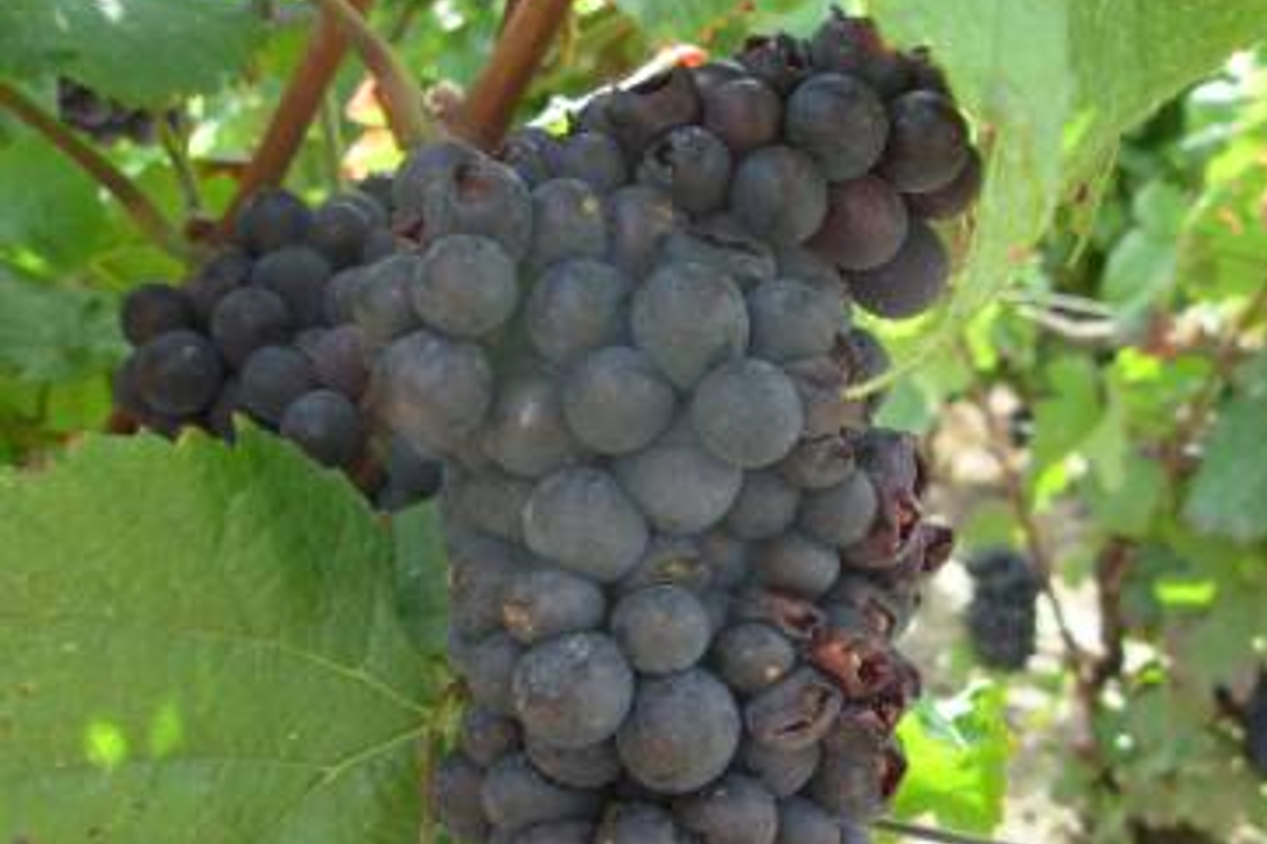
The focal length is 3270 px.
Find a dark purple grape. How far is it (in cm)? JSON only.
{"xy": [687, 320], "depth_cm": 41.5}
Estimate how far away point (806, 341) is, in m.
0.423
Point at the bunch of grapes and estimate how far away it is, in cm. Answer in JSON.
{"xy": [677, 576], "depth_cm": 42.0}
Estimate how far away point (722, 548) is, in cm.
42.7
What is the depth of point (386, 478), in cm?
51.1
